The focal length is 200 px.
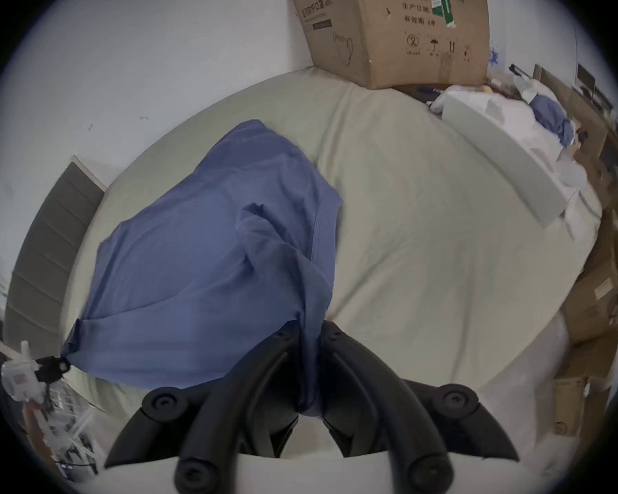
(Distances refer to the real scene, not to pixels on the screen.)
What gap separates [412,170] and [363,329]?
0.685 feet

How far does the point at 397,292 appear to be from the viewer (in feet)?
0.544

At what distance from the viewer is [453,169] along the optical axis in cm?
21.1

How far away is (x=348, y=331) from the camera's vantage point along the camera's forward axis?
16.1cm

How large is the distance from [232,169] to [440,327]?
34.3cm

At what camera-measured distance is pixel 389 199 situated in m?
0.213

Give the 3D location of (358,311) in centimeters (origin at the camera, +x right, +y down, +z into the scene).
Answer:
(4.4, 5.8, 16.6)

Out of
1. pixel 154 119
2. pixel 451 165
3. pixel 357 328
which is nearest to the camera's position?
pixel 357 328

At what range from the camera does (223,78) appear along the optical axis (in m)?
0.654

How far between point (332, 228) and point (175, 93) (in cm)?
110.0

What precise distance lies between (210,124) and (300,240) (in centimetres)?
62.0

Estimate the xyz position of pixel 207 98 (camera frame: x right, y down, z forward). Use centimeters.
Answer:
(-51.7, -74.8, 71.0)

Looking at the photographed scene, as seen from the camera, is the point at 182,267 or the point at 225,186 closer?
the point at 182,267

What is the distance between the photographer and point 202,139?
46.1 cm

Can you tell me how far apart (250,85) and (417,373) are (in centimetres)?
115.9

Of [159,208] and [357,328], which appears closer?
[357,328]

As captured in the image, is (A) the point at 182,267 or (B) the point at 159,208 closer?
(A) the point at 182,267

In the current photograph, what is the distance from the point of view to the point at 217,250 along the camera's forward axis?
0.720 ft

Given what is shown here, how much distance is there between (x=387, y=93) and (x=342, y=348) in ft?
1.810

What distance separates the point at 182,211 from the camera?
27.0 cm

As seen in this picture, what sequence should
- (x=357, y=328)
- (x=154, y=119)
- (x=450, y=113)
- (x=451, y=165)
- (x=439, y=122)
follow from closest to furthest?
(x=357, y=328) < (x=451, y=165) < (x=450, y=113) < (x=439, y=122) < (x=154, y=119)

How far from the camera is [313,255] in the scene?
0.185 metres

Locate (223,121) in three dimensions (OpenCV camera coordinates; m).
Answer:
(-0.273, -0.399, 0.498)
